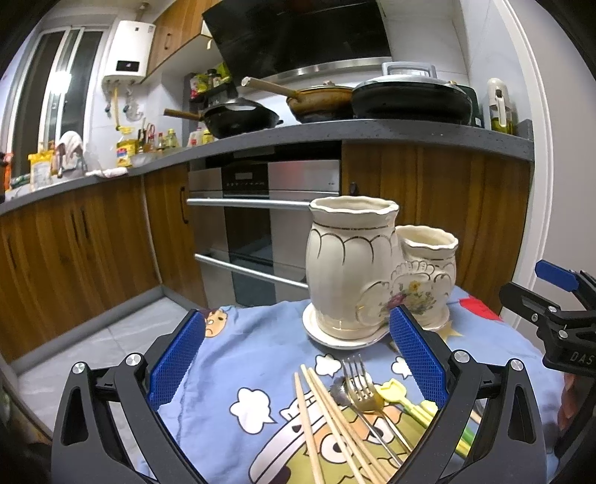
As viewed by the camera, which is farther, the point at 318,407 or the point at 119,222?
the point at 119,222

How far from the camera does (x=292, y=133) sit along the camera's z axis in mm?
489

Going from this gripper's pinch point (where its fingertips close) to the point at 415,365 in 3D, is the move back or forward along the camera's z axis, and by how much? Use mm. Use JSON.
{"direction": "back", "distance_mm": 54}

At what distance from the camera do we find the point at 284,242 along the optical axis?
63.0cm

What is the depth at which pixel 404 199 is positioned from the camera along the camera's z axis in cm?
44.0

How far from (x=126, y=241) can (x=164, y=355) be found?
123.4 centimetres

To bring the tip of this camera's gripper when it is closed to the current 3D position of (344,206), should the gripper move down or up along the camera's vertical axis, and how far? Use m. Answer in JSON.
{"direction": "up", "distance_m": 0.077}

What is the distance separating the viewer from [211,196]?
2.389ft

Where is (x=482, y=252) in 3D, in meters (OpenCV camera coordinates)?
(0.392, 0.015, 0.375)

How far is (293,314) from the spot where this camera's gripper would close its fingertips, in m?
0.166

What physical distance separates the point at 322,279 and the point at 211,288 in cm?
80.1

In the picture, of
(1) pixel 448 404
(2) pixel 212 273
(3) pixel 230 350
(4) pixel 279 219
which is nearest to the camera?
(1) pixel 448 404

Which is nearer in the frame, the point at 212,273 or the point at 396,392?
the point at 396,392

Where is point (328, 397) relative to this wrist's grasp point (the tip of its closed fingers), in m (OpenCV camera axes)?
(0.026, 0.097, 0.036)

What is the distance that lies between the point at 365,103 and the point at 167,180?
33.36 inches

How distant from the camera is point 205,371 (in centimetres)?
18.7

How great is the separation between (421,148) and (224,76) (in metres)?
1.302

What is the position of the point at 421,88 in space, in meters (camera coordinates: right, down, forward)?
(0.225, -0.287, 0.301)

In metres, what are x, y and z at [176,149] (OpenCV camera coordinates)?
(-0.796, -0.629, 1.255)

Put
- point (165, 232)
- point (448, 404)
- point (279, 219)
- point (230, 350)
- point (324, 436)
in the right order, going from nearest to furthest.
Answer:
1. point (448, 404)
2. point (324, 436)
3. point (230, 350)
4. point (279, 219)
5. point (165, 232)

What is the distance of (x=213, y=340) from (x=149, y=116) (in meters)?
1.781

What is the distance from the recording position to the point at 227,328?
25.0 centimetres

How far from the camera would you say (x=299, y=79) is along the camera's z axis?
991mm

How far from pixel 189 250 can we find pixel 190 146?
2.785 ft

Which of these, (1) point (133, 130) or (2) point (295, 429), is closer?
(2) point (295, 429)

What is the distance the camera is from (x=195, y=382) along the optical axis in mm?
172

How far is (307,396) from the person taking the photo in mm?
173
